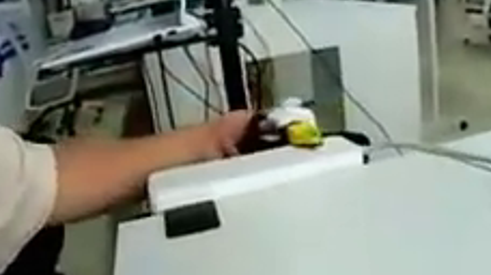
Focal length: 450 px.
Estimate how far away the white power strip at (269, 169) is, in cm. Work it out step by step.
Physical span ≈ 22.5 cm
Endpoints: (150, 193), (361, 152)
Span in pixels = √((361 - 150)² + (193 - 152)²) = 215 px
Depth = focal length × physical span / span in pixels = 450 × 22.5 / 215 = 47.1 cm
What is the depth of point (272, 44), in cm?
186.6
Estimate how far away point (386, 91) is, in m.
2.071
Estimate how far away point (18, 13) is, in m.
3.393
